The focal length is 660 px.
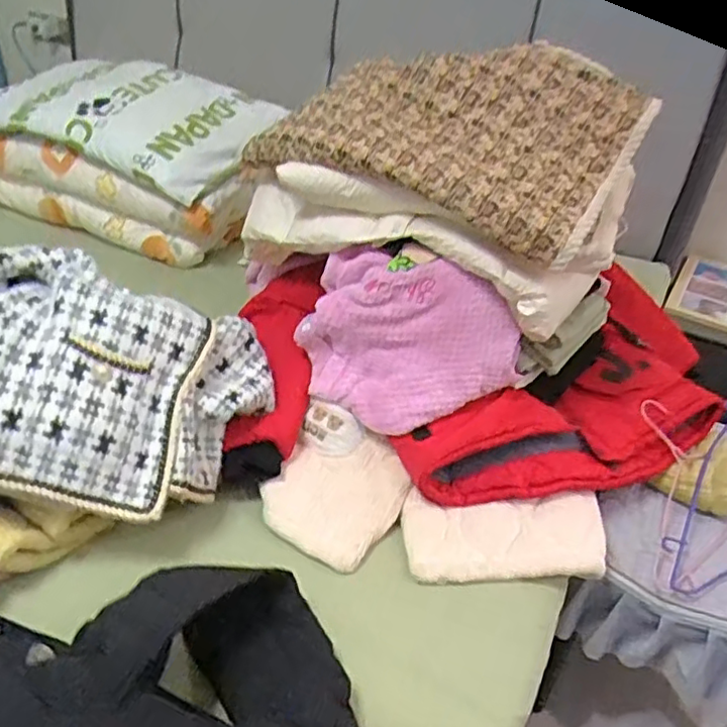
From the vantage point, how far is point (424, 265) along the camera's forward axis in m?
0.869

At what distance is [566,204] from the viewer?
0.823 m

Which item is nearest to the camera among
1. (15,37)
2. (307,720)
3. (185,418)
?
(307,720)

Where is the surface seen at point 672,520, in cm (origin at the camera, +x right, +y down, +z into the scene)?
(45.4, 23.0, 97.2)

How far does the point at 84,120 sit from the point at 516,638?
1.222 metres

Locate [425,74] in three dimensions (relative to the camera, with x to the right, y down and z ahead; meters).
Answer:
(0.086, -0.400, 0.916)

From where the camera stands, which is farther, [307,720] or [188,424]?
[188,424]

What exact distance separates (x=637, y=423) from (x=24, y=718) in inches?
33.07

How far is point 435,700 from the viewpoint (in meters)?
0.717

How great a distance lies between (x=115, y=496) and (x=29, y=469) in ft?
0.322

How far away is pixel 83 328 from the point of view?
0.795 m

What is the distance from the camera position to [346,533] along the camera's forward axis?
878 mm

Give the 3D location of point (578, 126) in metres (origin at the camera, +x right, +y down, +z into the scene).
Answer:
(0.290, -0.320, 0.896)

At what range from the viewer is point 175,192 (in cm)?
127.7

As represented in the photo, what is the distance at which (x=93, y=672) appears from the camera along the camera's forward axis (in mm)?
586

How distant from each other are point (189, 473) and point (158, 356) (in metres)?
0.152

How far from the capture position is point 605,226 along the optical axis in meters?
0.857

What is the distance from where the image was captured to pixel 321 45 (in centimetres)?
155.1

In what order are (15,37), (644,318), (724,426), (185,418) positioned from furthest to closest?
(15,37) → (644,318) → (724,426) → (185,418)

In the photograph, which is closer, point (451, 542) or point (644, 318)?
point (451, 542)

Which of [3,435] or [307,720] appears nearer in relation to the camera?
[307,720]

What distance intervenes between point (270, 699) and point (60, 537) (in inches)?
13.01

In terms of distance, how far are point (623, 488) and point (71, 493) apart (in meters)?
0.737
